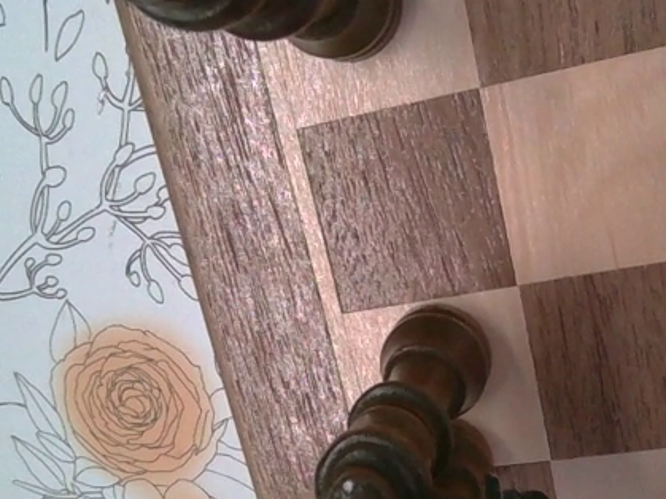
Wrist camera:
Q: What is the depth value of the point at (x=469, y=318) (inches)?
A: About 4.3 in.
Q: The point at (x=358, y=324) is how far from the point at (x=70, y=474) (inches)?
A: Around 3.9 in.
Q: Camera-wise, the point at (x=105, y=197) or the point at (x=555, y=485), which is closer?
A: I'd say the point at (x=555, y=485).
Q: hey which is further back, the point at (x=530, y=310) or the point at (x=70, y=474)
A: The point at (x=70, y=474) is further.
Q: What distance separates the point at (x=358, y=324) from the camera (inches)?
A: I'd estimate 4.5 in.
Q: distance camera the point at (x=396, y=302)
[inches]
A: It's about 4.4 in away.
